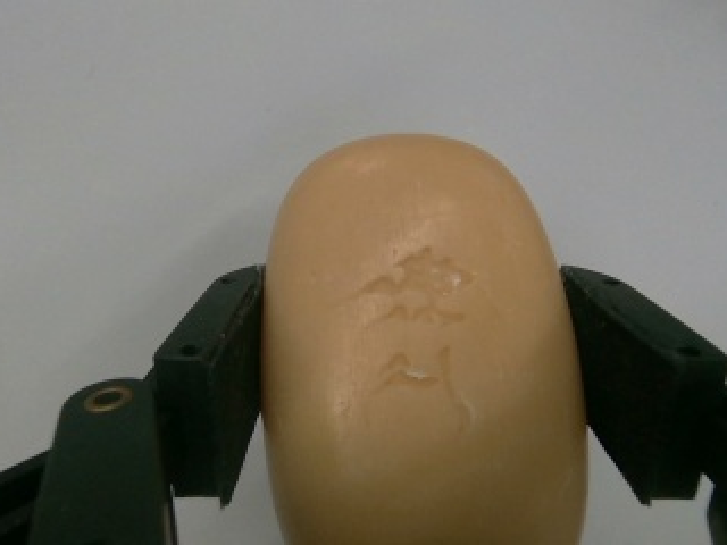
please estimate depth for the soap bar near (423, 341)
Answer: Approx. 0.077 m.
Is the surface at (237, 273) or the surface at (707, 35) the nearer one?
Answer: The surface at (237, 273).
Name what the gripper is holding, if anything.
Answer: A tan bar of soap
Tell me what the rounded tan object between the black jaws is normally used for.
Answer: It looks like a bar of soap, which is normally used for washing hands or the body.
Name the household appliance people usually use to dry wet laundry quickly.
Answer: A tumble dryer
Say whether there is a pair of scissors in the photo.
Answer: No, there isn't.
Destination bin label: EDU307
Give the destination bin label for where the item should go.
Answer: EDU307
